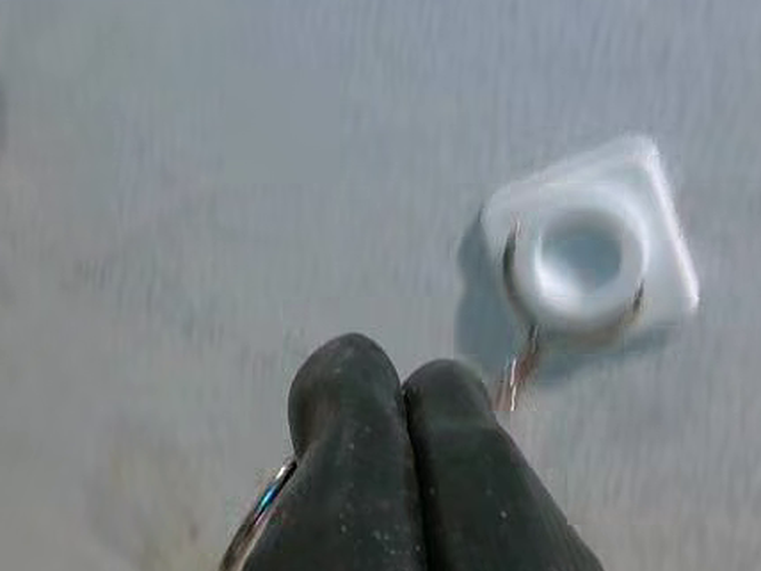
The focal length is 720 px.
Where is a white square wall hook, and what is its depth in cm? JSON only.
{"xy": [585, 248], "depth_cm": 15.9}
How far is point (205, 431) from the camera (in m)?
0.222
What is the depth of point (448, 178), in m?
0.175
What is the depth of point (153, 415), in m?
0.232
